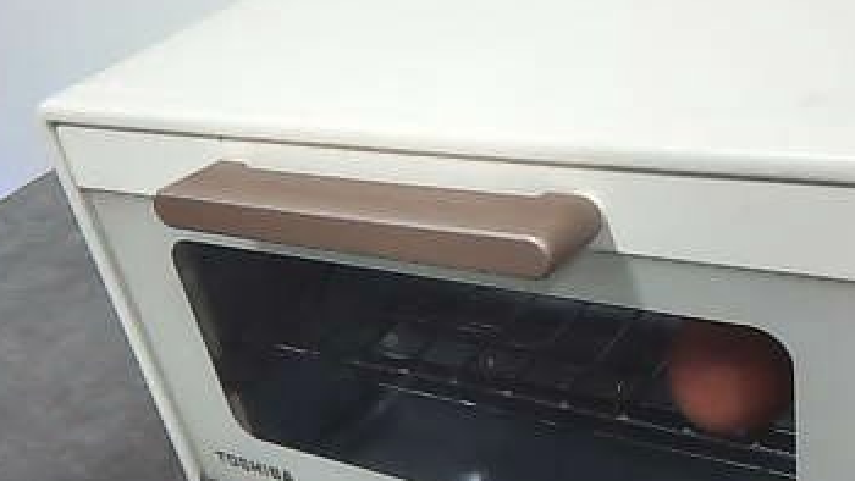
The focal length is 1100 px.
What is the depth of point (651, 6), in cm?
33.6
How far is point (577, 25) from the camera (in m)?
0.335
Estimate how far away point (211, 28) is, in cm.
40.8
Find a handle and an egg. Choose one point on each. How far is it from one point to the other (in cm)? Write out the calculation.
Handle: at (516, 235), depth: about 25.8 cm
Egg: at (734, 382), depth: about 28.7 cm
Difference in the image plane: about 6.7 cm
Depth difference = 28.7 - 25.8 = 2.9 cm
Straight-line distance = sqrt(difference in the image plane^2 + depth difference^2) = sqrt(6.7^2 + 2.9^2) = 7.3 cm
